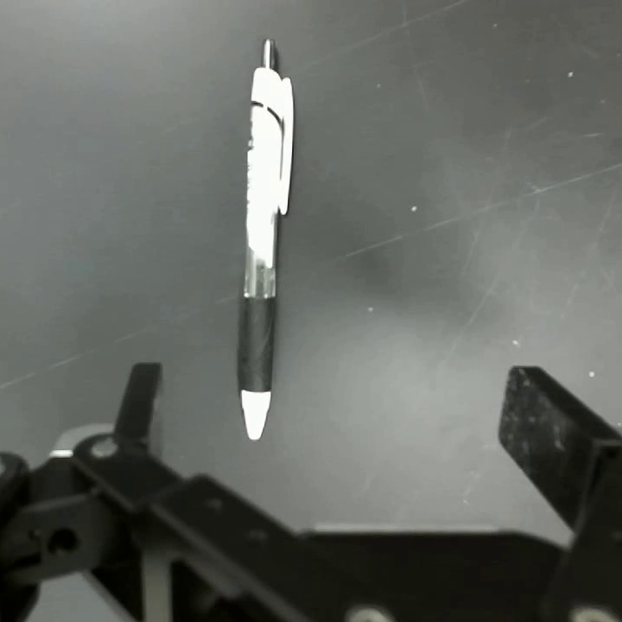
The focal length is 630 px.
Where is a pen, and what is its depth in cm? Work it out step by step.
Pixel: (259, 232)
Opposite edges: (255, 440), (275, 50)
Size in the image = sqrt((275 - 255)^2 + (440 - 50)^2) = 391 px
True size: about 14.0 cm
Distance = focal length * true size / size in the image = 630 * 14.0 / 391 = 22.6 cm
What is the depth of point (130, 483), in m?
0.104
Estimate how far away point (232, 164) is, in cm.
22.5
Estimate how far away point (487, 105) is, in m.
0.215
